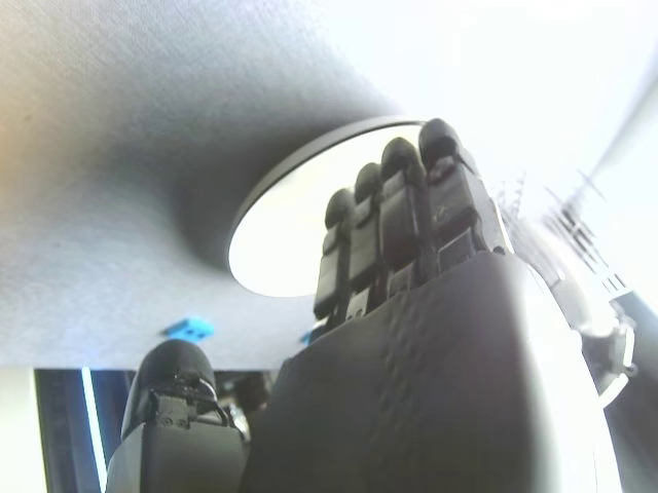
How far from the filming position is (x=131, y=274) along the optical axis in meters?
0.22

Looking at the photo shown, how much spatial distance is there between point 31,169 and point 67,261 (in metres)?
0.07

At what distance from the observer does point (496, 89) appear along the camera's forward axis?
23.1 cm

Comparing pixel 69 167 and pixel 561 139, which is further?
pixel 561 139

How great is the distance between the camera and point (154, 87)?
131 mm

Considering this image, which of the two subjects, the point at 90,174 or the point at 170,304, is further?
the point at 170,304

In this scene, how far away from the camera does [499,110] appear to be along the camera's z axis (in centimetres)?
25.4

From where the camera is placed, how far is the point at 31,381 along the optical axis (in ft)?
1.49

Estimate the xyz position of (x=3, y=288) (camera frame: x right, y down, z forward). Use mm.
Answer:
(-190, 14, 179)

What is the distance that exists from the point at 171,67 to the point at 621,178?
51.8 centimetres

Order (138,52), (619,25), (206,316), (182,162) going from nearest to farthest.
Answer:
(138,52), (182,162), (619,25), (206,316)

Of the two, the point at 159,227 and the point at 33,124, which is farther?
the point at 159,227

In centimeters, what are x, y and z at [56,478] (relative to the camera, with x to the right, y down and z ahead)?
(-37.1, 27.1, 41.1)

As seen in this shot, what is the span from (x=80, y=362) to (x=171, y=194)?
211mm

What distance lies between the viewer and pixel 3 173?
0.13 metres

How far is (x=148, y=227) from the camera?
192mm

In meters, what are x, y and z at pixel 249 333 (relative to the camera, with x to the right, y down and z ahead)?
(-0.126, 0.087, 0.416)

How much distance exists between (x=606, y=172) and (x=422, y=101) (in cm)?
37.5

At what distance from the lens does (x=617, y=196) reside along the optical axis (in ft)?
1.48

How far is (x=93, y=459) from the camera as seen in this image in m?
0.46

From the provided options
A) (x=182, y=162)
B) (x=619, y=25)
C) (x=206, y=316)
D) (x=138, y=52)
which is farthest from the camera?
(x=206, y=316)

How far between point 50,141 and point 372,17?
141 mm
